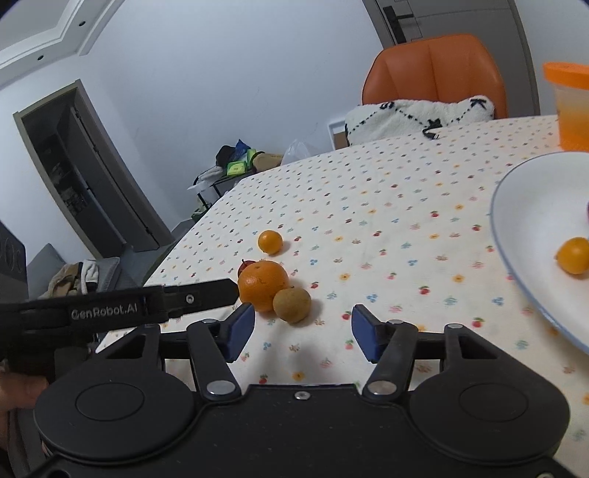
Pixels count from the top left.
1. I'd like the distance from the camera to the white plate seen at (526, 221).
From the viewpoint of this photo, the white plate seen at (526, 221) is 6.0 inches away.
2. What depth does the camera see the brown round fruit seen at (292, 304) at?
The distance between the camera and the brown round fruit seen at (292, 304) comes out to 7.5 inches.
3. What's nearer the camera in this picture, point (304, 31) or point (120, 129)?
Comparing how far point (304, 31) and point (120, 129) are from the camera, the nearer is point (304, 31).
